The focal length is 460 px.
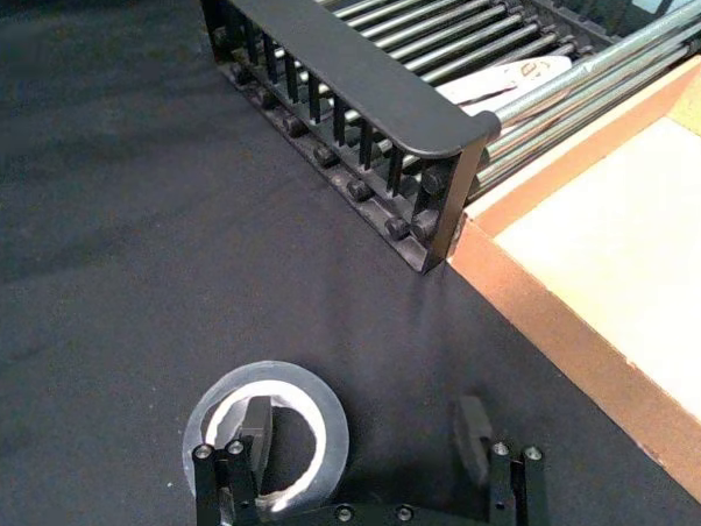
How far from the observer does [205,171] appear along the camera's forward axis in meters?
0.265

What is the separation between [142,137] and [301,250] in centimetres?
13.3

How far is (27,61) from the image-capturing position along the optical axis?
0.326 metres

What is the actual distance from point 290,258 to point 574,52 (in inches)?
10.12

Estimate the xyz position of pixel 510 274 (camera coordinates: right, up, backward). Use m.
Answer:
(0.069, -0.005, -0.197)

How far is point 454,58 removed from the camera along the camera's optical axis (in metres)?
0.328

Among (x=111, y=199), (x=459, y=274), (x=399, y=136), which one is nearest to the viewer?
(x=399, y=136)

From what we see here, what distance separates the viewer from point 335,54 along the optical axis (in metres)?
0.181

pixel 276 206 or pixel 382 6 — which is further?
pixel 382 6

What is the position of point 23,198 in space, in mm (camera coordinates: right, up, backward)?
(-182, 36, -253)

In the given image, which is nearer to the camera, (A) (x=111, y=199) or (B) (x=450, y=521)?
(B) (x=450, y=521)

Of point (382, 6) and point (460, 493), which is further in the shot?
point (382, 6)

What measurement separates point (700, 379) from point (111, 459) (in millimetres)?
249

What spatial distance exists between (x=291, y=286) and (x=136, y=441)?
0.305 ft

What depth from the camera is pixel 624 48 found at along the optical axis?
20.4 centimetres

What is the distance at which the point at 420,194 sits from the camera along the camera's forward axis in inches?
7.77

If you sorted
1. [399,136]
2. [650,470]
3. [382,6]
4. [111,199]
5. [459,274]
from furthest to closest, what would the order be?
1. [382,6]
2. [111,199]
3. [459,274]
4. [650,470]
5. [399,136]

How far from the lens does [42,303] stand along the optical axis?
21.6 centimetres

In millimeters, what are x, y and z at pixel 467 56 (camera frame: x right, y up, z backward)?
(80, 141, -316)

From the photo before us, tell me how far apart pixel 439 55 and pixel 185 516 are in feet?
1.011

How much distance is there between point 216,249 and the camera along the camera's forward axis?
0.769ft

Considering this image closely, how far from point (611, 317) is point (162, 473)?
20.7cm

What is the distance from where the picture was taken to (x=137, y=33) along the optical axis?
0.347 metres
